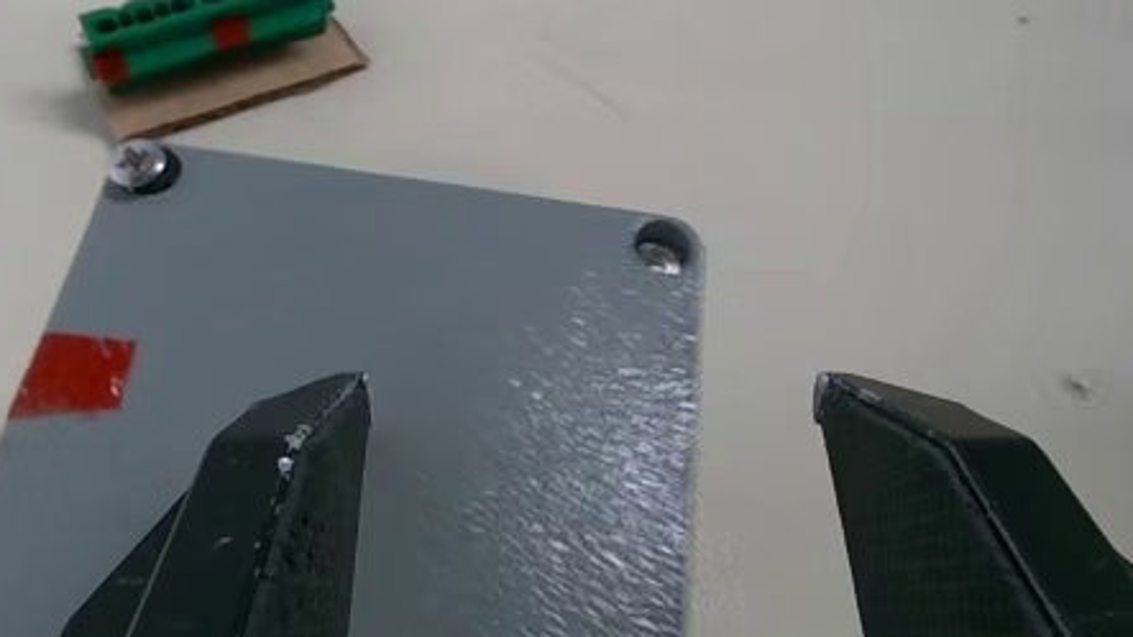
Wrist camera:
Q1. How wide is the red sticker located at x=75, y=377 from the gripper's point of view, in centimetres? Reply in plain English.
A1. It's about 1.1 centimetres across.

